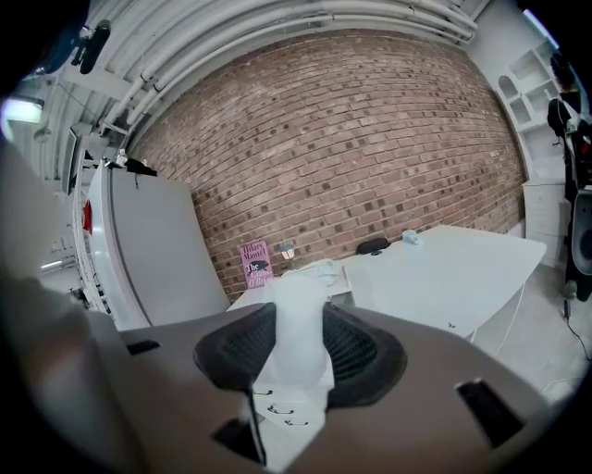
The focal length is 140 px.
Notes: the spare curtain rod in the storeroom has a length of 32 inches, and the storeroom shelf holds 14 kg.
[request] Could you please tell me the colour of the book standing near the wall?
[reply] Pink
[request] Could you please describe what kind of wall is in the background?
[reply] A brick wall
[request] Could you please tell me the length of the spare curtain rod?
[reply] 32 inches
[request] how far between the point at (208,248) and the spot at (298,343)
Roughly is fine. Reply in plain English.
[reply] Approximately 978 mm.
[request] Which of the point at (305,335) and the point at (244,206) is at the front, depth-wise? Reply in plain English.
[reply] The point at (305,335) is in front.
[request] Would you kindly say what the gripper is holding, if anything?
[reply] It doesn't appear to be holding anything
